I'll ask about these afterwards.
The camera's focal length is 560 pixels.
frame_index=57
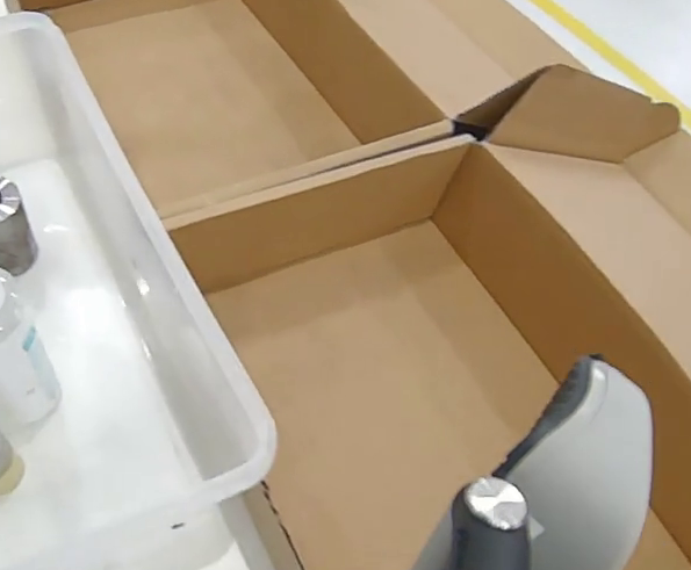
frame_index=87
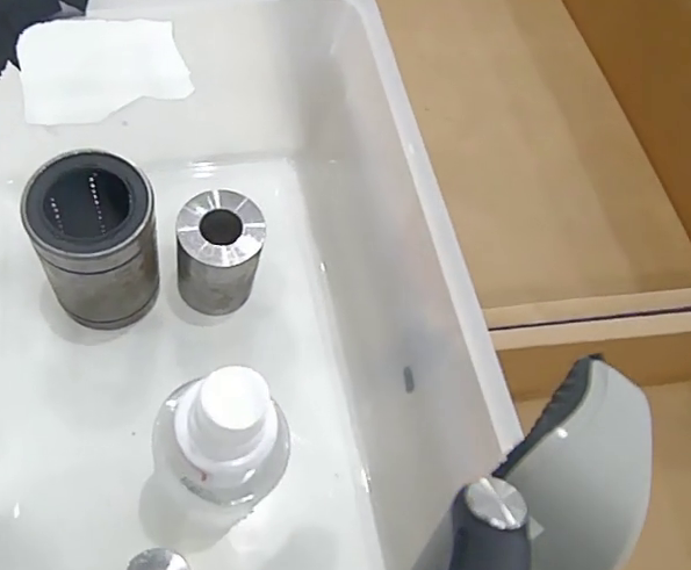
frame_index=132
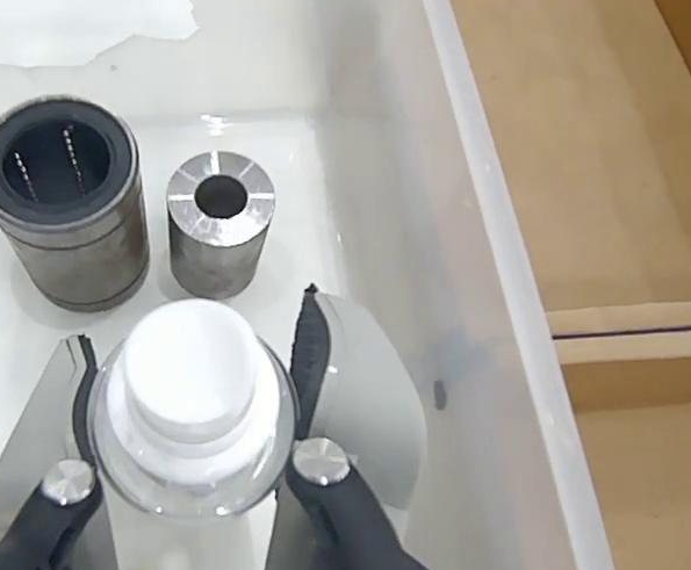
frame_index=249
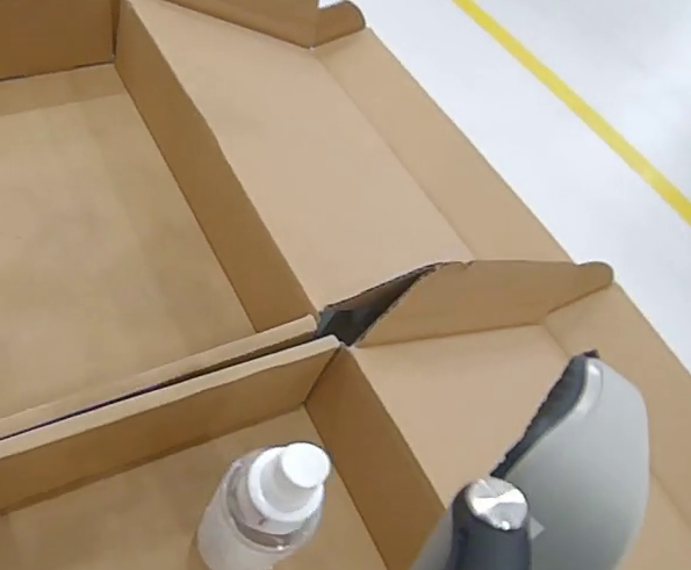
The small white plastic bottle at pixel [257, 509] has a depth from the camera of 18 centimetres.
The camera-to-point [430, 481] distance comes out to 26 centimetres.
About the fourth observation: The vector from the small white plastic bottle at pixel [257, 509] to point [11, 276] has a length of 24 centimetres.
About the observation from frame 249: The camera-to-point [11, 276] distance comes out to 32 centimetres.
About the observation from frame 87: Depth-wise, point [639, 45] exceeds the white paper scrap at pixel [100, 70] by 15 centimetres.
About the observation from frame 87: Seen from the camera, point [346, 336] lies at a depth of 28 centimetres.
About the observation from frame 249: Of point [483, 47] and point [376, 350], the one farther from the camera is point [483, 47].
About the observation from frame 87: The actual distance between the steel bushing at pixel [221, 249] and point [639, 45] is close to 30 centimetres.
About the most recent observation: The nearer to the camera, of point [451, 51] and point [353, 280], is point [353, 280].
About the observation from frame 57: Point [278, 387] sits 32 centimetres from the camera.
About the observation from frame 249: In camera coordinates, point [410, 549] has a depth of 27 centimetres.
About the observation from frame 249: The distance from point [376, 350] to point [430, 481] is 7 centimetres.
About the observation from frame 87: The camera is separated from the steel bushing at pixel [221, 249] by 23 centimetres.
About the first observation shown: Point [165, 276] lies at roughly 23 centimetres from the camera.
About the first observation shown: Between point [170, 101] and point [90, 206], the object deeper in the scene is point [170, 101].
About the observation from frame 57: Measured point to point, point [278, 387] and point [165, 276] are 11 centimetres apart.
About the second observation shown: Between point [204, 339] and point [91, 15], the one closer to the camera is point [91, 15].
